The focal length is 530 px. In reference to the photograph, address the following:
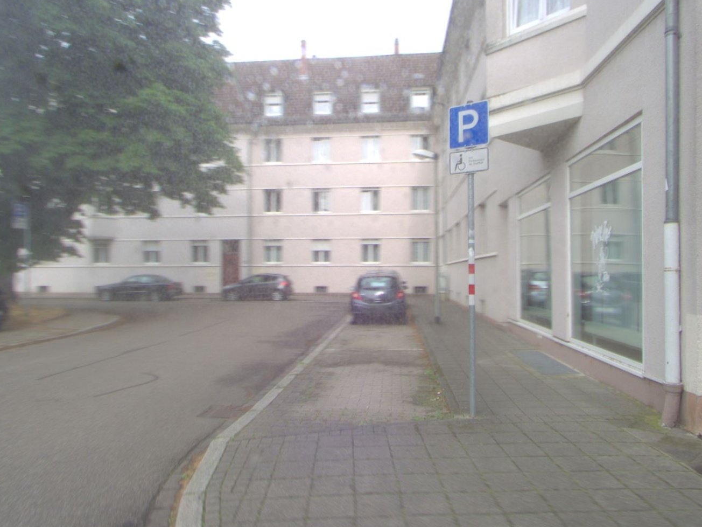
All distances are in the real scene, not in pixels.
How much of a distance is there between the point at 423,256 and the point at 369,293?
57.2 feet

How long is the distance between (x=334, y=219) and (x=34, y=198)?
1779cm

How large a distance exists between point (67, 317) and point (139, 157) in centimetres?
552

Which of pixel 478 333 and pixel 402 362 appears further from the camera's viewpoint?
pixel 478 333

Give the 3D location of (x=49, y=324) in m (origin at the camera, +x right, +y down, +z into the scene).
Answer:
(-8.64, 1.68, 14.85)

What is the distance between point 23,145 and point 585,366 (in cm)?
1473

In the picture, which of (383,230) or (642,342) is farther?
(383,230)

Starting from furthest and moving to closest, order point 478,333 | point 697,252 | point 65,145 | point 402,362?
point 65,145, point 478,333, point 402,362, point 697,252

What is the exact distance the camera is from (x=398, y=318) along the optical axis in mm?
15534

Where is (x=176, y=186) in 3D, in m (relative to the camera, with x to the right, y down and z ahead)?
(-6.43, -2.72, 19.26)

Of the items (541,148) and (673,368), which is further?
(541,148)

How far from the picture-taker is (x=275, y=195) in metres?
32.9

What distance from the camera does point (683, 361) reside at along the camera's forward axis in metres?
4.87

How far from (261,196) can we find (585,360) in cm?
2738

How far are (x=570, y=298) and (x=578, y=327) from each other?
1.41 ft

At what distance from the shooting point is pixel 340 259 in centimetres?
3232

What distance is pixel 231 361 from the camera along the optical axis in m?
9.08

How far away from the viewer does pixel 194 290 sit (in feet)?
108

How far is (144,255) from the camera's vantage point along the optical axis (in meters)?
33.4

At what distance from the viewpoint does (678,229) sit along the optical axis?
4.90 m

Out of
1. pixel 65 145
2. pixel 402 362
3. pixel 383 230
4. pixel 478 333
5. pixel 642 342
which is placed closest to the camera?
pixel 642 342

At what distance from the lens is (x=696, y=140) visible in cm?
471

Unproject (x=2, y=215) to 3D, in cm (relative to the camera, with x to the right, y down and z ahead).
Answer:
(-1166, -153, 1731)
